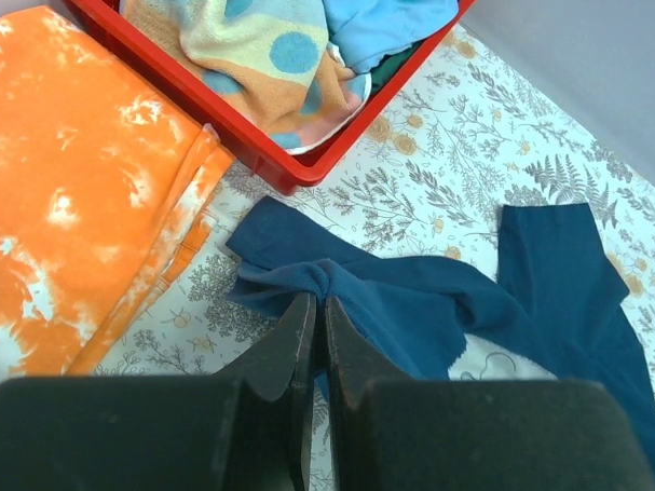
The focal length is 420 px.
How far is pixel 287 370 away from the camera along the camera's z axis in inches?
3.27

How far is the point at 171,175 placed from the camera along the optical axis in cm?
36.8

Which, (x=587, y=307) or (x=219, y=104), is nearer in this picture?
(x=219, y=104)

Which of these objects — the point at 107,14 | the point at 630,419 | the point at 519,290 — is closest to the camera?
the point at 630,419

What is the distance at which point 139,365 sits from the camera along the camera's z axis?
35.3 cm

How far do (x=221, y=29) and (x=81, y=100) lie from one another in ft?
0.444

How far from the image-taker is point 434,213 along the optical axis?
1.618 feet

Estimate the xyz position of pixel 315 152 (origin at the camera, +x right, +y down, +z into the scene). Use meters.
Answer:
(-0.012, -0.095, 0.438)

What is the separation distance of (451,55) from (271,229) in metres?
0.372

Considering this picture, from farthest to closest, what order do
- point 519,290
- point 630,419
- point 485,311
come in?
point 519,290 > point 485,311 > point 630,419

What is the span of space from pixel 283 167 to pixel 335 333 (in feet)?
0.911

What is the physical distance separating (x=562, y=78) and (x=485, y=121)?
161 mm

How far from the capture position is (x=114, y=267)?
1.070 ft

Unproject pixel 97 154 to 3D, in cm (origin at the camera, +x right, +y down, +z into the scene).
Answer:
(-19.3, -7.6, 35.2)

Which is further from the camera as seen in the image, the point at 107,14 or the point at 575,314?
the point at 575,314

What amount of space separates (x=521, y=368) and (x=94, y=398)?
1.651 feet

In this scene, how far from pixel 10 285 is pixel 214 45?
0.251m

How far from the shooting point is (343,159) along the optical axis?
479 millimetres

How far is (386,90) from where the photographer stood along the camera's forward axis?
16.88 inches

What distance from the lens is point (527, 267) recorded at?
497mm

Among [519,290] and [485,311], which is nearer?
[485,311]

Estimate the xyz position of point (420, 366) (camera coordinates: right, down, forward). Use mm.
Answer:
(91, 118, 413)

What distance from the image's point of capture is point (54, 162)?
33.5cm
